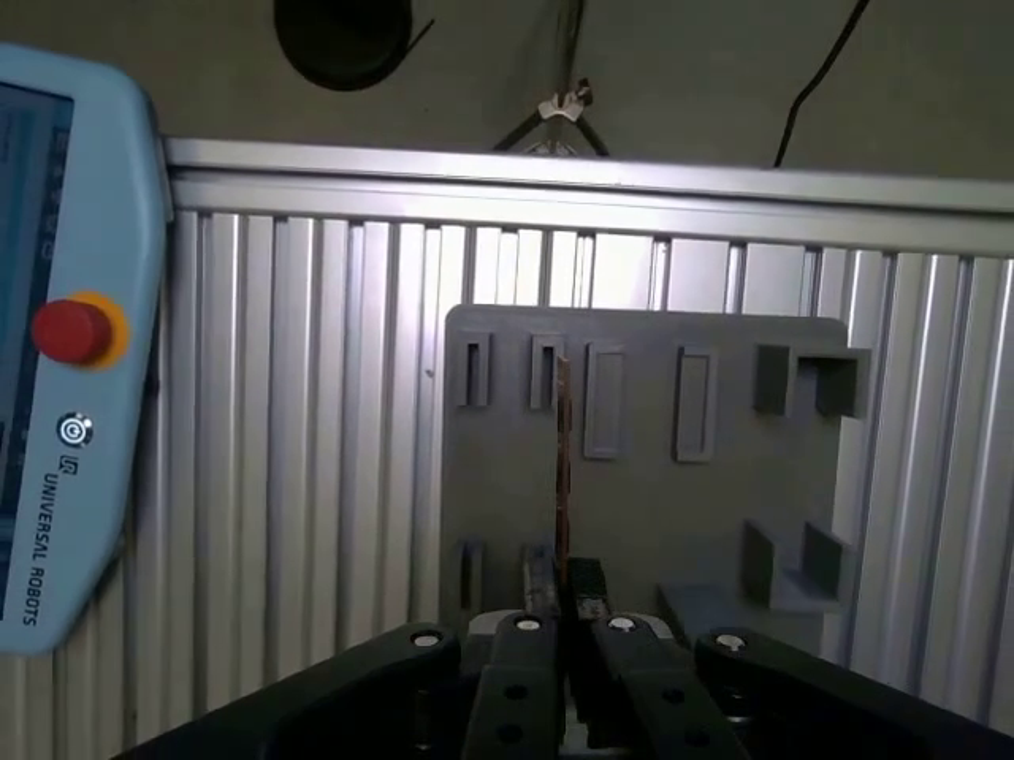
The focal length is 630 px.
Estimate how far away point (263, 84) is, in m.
1.112
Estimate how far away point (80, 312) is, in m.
0.279
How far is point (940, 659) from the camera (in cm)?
34.0
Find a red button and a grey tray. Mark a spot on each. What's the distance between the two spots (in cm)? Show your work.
Red button: pixel (70, 333), depth ≈ 27.9 cm
Grey tray: pixel (666, 507), depth ≈ 32.8 cm
Gap in the image plane ≈ 29.3 cm
Depth gap = 32.8 − 27.9 = 4.9 cm
Straight-line distance = √(gap in the image plane² + depth gap²) = √(29.3² + 4.9²) = 29.7 cm
